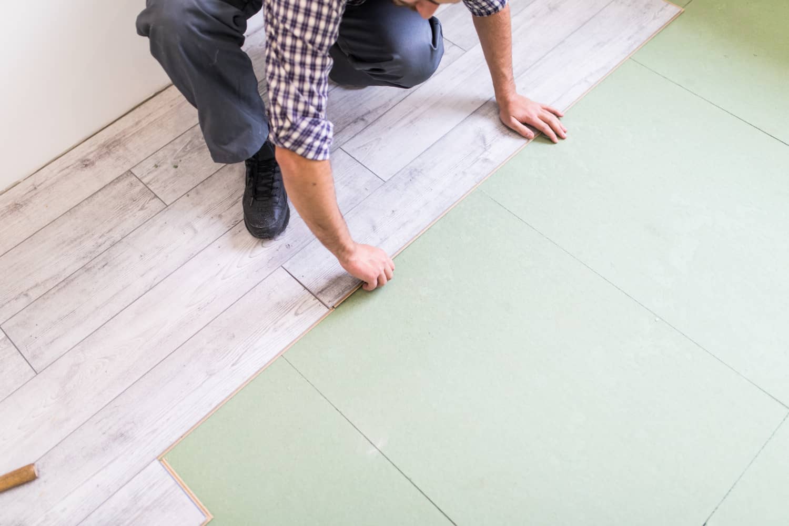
[request] Looking at this photo, what's the depth of the spot at (24, 261)?
A: 20 cm
B: 42 cm
C: 198 cm
D: 92 cm
[reply] C
[request] From this vantage point, how far off is the black sneaker?
A: 322 cm
B: 525 cm
C: 197 cm
[reply] C
[request] For this image, determine the depth of the spot at (732, 214).
A: 98 cm
B: 196 cm
[reply] B
[request] How far is the spot at (170, 107) from where the picture was taken?
A: 456 cm
B: 220 cm
[reply] B
[request] Find the distance between the spot at (736, 373) and the camera.
A: 178 cm
B: 275 cm
[reply] A
